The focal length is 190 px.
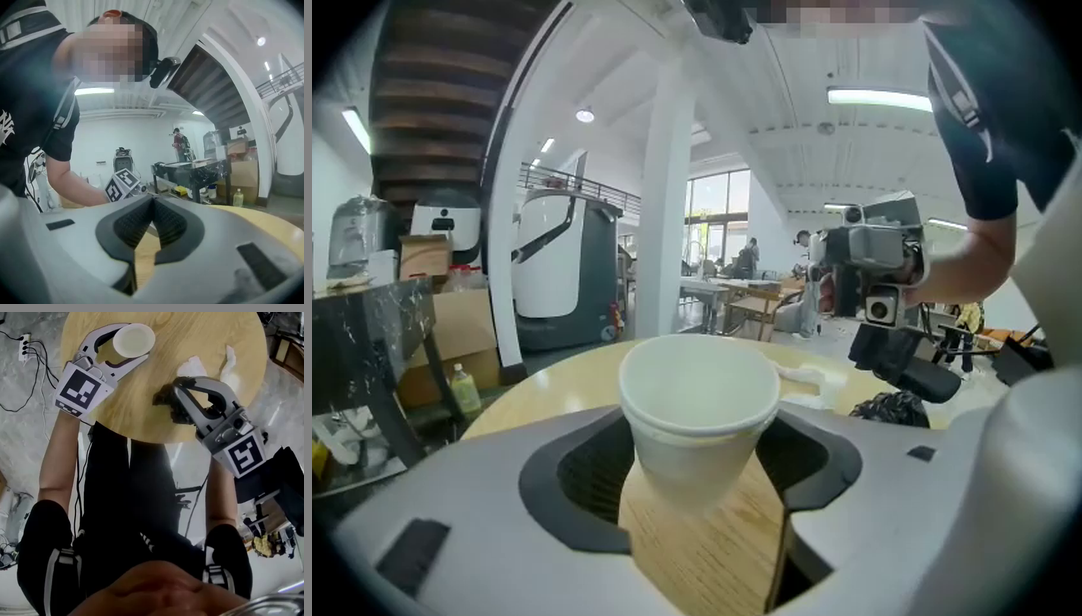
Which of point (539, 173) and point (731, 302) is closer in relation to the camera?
point (731, 302)

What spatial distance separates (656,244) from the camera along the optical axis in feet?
3.752

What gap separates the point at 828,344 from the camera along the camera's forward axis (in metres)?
2.365

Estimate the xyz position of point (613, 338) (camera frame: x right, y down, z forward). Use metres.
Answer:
(-0.626, 0.233, 1.381)

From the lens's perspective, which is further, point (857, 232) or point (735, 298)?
point (735, 298)

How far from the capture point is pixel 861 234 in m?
0.106

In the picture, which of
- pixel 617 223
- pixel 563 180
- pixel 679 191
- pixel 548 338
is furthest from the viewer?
pixel 563 180

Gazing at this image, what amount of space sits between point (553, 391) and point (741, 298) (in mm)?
1111

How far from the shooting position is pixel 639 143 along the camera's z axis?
5426 mm

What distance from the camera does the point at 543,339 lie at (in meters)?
0.991

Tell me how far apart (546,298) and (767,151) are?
342.0 cm

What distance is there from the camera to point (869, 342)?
942mm

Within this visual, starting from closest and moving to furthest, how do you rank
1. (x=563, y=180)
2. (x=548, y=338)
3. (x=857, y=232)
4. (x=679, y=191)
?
1. (x=857, y=232)
2. (x=548, y=338)
3. (x=679, y=191)
4. (x=563, y=180)

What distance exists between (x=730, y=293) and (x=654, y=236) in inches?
23.00

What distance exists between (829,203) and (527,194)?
15.706ft

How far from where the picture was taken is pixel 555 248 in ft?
3.212

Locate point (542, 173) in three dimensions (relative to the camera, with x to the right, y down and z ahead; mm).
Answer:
(-4668, -4076, 4168)

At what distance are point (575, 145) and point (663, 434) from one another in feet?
26.000

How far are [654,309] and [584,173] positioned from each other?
263.06 inches

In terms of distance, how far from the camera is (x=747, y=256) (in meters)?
4.050

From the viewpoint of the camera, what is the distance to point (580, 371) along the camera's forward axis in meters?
0.254

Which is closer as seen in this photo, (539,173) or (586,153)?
(539,173)

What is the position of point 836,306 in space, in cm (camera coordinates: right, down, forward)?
(13.5, -0.1, 16.7)
